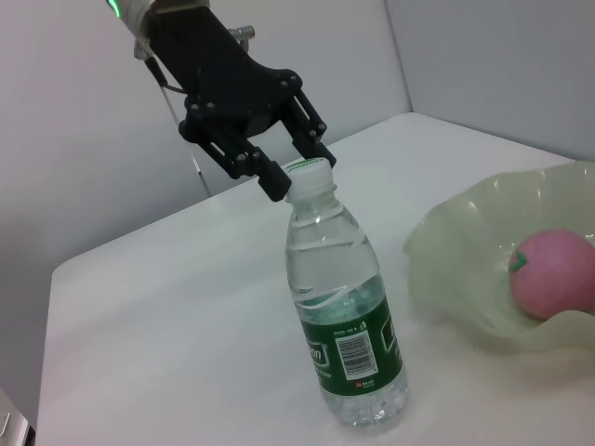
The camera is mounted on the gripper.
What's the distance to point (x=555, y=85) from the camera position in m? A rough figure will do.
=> 0.59 metres.
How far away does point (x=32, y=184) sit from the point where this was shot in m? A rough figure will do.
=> 0.78 metres.
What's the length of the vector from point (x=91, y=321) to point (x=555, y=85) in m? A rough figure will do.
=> 0.56 metres.
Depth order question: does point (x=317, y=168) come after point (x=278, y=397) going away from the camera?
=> No.
